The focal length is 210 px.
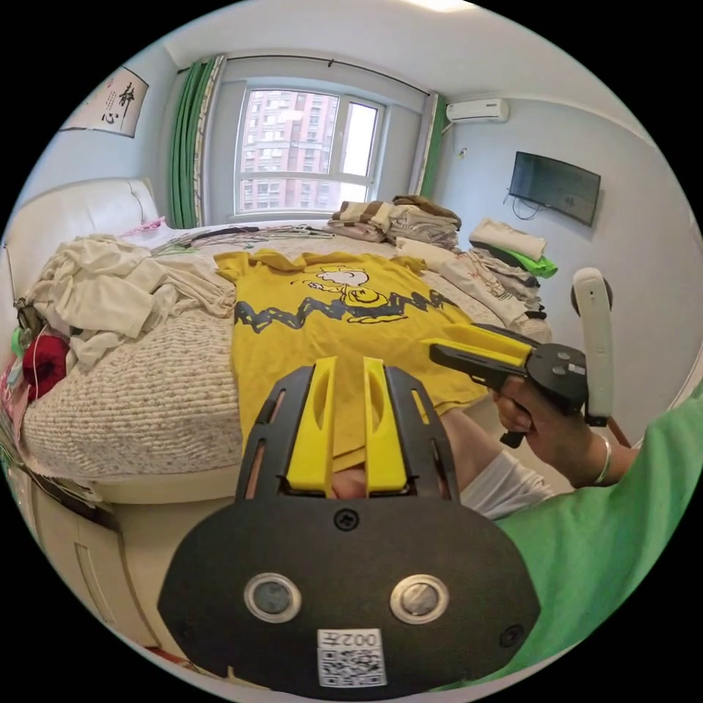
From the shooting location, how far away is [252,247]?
92.9 cm

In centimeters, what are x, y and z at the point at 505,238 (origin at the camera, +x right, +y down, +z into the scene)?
(69.6, -54.3, 71.3)

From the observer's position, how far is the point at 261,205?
2.40 meters

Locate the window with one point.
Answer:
(304, 154)

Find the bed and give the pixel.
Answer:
(139, 410)

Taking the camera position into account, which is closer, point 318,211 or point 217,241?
point 217,241

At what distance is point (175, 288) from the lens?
361 millimetres

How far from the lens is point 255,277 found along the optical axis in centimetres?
55.1

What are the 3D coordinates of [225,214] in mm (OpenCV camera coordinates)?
(-1813, -1966, 2142)

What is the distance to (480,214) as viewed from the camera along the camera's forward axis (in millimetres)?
2175

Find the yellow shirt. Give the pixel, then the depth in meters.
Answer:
(343, 322), 0.425 meters

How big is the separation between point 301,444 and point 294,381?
0.118 ft

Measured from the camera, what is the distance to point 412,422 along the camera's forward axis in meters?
0.08

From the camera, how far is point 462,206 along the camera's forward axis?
238.8 cm

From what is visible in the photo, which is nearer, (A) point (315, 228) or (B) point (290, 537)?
(B) point (290, 537)

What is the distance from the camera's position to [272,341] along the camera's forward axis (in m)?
0.35

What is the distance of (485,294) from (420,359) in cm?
48.4

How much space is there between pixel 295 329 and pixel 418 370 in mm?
265

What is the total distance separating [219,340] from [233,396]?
127 millimetres

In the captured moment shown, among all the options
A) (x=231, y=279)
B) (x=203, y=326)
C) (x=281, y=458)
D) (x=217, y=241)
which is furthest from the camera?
(x=217, y=241)
